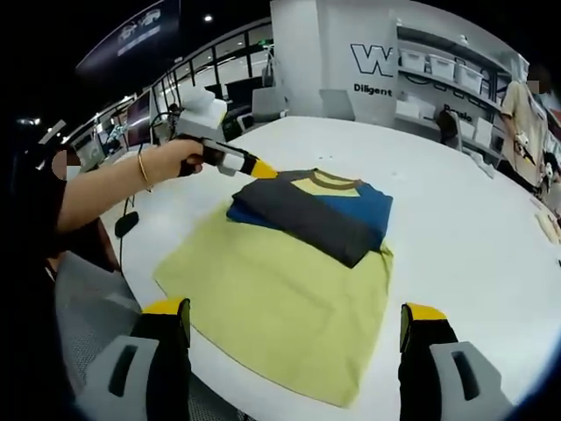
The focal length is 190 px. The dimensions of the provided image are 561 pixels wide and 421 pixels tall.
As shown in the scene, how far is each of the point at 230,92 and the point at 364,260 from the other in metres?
3.987

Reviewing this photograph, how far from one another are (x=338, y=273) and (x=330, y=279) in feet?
0.052

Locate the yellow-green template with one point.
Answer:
(280, 308)

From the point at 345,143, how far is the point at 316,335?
2.116 ft

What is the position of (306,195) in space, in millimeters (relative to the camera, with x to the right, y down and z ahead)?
(32, -53, 396)

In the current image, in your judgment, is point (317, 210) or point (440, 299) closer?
point (440, 299)

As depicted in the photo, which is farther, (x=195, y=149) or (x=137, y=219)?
(x=137, y=219)

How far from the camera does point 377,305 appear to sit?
0.213 meters

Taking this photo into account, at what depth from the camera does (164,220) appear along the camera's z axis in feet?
1.271

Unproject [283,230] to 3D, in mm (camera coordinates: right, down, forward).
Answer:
(-14, 19, 330)

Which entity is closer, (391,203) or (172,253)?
(172,253)

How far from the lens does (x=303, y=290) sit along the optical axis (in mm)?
242

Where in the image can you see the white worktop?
[464, 238]

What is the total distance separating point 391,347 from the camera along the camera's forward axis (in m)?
0.165

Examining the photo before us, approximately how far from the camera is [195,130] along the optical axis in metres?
0.215

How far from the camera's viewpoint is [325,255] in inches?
11.16

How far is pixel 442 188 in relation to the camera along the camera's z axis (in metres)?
0.400

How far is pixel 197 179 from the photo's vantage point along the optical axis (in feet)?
1.725

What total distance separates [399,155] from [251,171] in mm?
543
